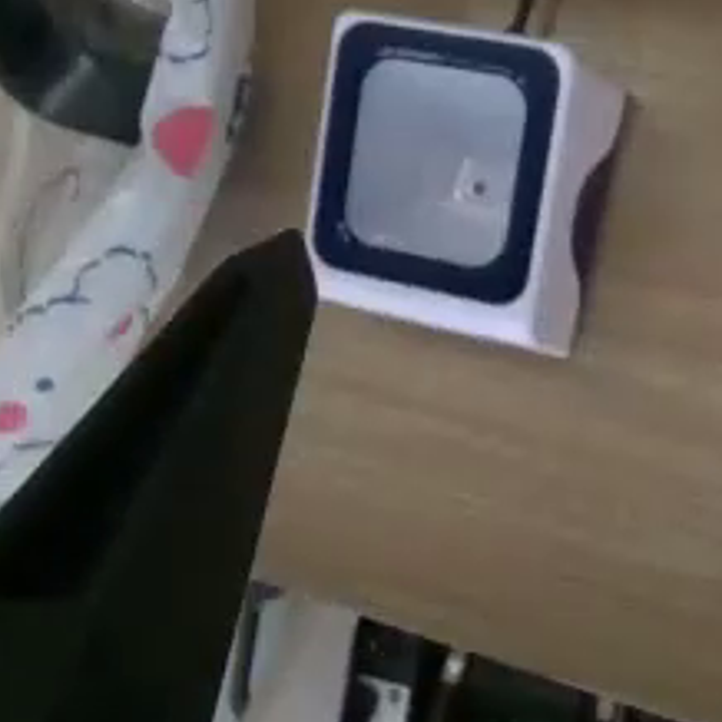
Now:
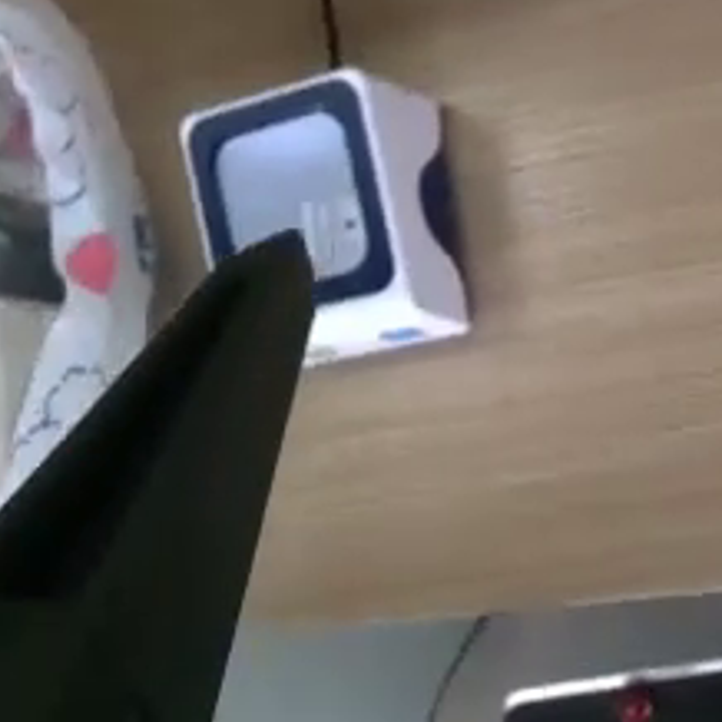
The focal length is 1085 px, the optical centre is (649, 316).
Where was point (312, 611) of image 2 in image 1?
[280, 566]
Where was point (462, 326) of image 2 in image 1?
[562, 352]
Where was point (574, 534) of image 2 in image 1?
[591, 614]
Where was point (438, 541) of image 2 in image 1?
[443, 556]
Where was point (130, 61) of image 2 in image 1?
out of view
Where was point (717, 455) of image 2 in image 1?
out of view
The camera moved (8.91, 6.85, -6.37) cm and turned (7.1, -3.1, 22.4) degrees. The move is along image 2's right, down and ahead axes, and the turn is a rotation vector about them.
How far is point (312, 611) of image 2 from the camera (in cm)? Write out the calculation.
In image 1: (280, 566)
Lens distortion: small
With the camera's turn undone = (280, 566) rotated by (-7.1, 3.1, -22.4) degrees = (480, 821)
Parallax in y = 821 - 611 = 210 px
Pixels from centre = 821 - 316 = 505 px
Depth = (focal length * move down - pixels from centre * move ahead) / parallax = (1085 * 6.85 - 505 * (-6.37)) / 210 = (7432.25 - (-3216.85)) / 210 = 10649.1 / 210 = 50.7 cm
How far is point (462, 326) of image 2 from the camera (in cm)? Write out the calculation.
In image 1: (562, 352)
Lens distortion: small
With the camera's turn undone = (562, 352) rotated by (-7.1, 3.1, -22.4) degrees = (665, 504)
Parallax in x = 665 - 462 = 203 px
Pixels from centre = 665 - 649 = 16 px
Depth = (focal length * move right - pixels from centre * move ahead) / parallax = (1085 * 8.91 - 16 * (-6.37)) / 203 = (9667.35 - (-101.92)) / 203 = 9769.27 / 203 = 48.1 cm
